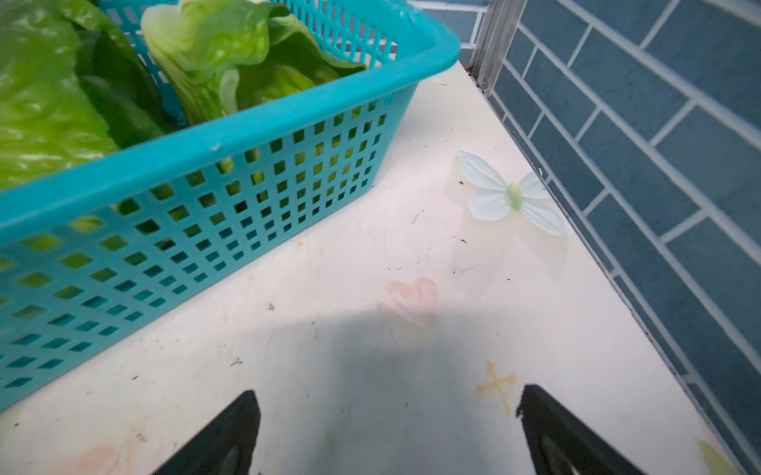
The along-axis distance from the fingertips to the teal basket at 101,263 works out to 22 millimetres.
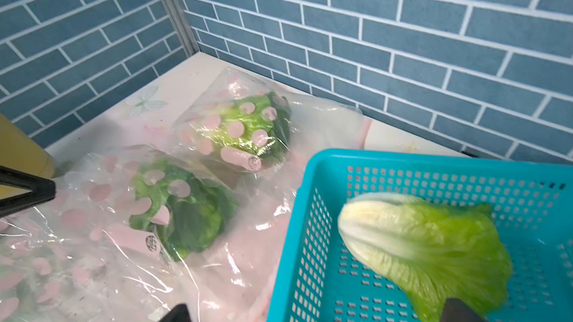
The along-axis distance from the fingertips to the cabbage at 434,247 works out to 144 millimetres.
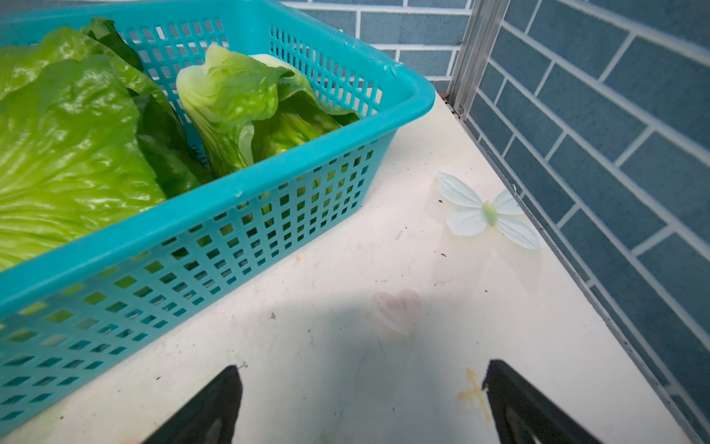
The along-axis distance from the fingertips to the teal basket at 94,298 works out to 18 millimetres.
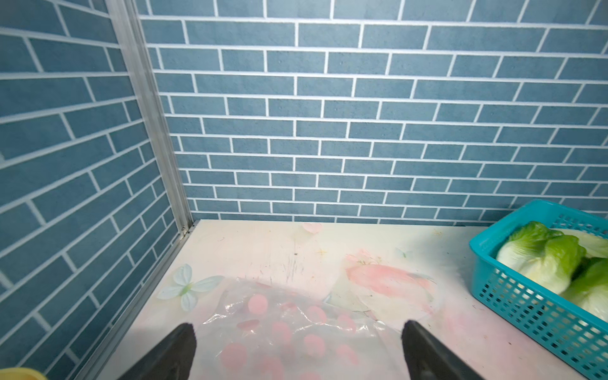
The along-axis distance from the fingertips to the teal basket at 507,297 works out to 178 millimetres.
